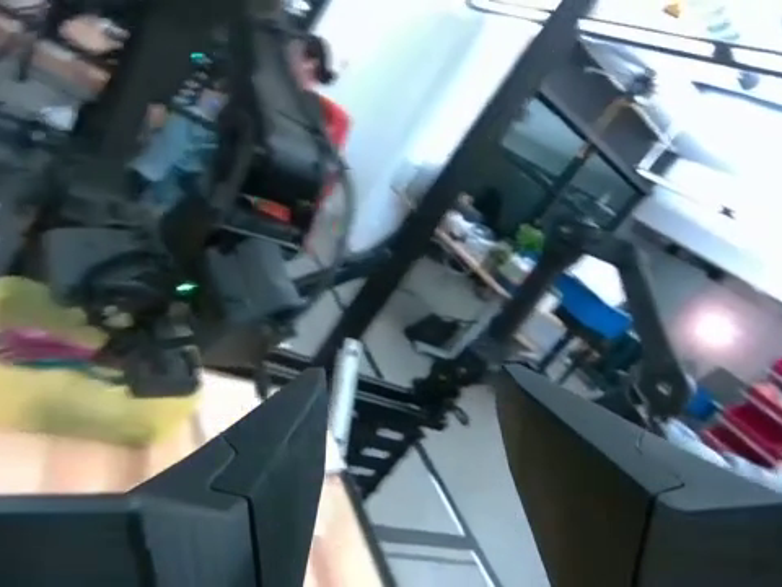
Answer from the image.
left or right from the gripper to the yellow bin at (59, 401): left
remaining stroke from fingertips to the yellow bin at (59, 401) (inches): 11.2
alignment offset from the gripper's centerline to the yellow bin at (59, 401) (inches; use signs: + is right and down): -10.5, 6.9
